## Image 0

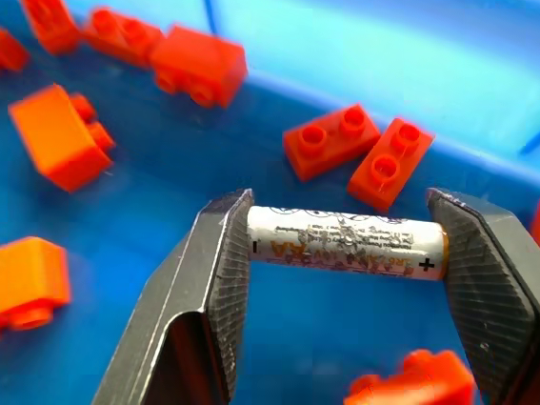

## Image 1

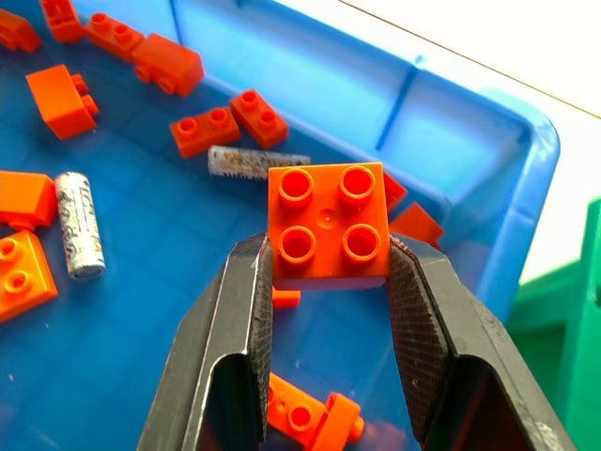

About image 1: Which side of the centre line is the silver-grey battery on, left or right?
left

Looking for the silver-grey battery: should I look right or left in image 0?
right

